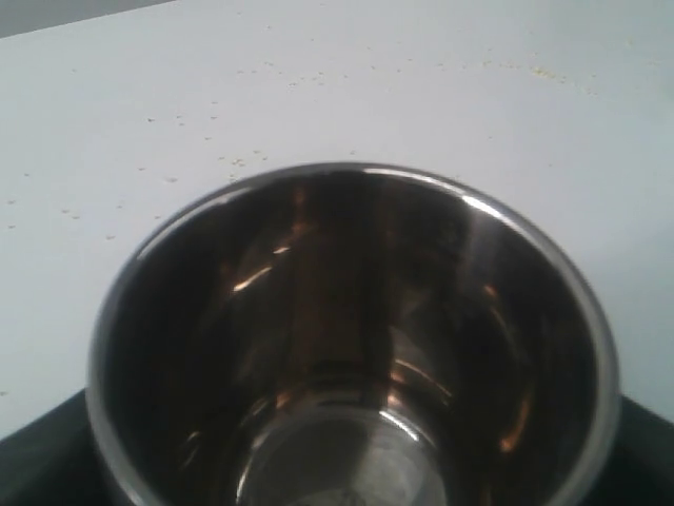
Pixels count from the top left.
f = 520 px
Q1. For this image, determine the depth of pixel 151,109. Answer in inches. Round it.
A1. 10 inches.

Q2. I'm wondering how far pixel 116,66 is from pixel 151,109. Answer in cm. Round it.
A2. 6 centimeters.

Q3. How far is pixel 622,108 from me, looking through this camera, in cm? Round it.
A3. 24 centimeters.

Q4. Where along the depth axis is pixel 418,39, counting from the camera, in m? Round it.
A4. 0.31 meters.

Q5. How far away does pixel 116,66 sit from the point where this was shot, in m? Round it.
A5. 0.30 meters.

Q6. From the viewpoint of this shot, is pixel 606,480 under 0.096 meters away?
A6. Yes.

